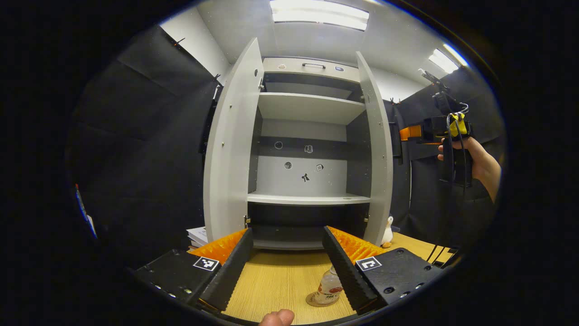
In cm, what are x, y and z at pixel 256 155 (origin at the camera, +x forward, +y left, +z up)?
(65.3, 16.6, 5.3)

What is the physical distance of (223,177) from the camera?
24.5 cm

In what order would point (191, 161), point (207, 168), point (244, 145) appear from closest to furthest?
point (207, 168)
point (244, 145)
point (191, 161)

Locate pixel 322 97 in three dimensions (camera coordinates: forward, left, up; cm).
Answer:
(50.8, -11.8, 30.2)

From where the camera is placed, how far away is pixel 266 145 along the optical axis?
726mm

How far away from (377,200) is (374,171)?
115 mm

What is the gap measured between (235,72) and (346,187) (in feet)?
2.408

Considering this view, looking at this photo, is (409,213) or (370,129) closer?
(370,129)

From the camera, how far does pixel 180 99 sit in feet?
2.172

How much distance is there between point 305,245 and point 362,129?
1.910 ft

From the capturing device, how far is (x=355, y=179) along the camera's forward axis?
0.633 m

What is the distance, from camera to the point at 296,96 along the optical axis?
1.663 ft

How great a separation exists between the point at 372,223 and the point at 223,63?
9.027ft

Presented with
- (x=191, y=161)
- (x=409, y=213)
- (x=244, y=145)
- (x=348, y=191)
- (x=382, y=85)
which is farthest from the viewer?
(x=382, y=85)

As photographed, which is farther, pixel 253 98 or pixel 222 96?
pixel 253 98

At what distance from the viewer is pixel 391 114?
105.6 cm

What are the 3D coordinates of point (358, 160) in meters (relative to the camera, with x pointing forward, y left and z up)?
(0.613, -0.293, 0.024)

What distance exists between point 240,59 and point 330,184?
0.713 metres

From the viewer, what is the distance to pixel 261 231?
56.6cm

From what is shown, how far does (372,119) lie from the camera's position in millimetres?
466

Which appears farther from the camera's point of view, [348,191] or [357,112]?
[348,191]

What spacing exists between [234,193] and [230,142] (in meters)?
0.129

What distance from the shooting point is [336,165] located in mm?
744
